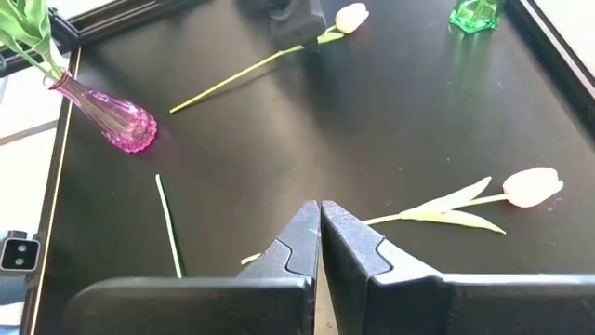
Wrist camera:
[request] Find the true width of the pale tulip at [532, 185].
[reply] 3.4 centimetres
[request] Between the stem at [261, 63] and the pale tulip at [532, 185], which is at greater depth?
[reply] The stem
